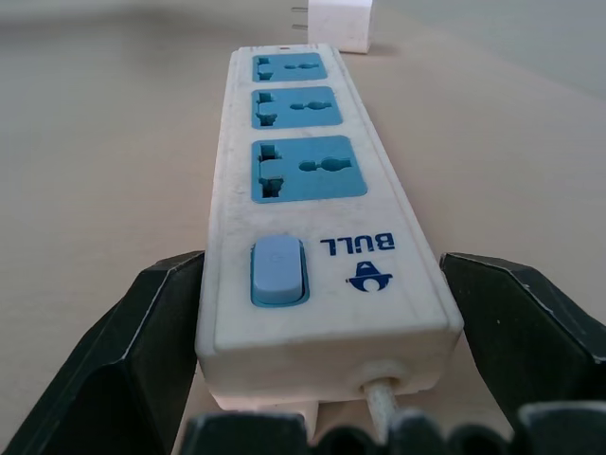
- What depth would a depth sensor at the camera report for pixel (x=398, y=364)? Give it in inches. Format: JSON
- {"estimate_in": 3.1}
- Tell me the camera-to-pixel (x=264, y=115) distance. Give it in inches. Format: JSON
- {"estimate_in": 5.2}
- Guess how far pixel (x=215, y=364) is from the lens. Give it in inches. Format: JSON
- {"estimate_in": 2.8}
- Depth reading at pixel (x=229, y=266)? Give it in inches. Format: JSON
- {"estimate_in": 3.3}
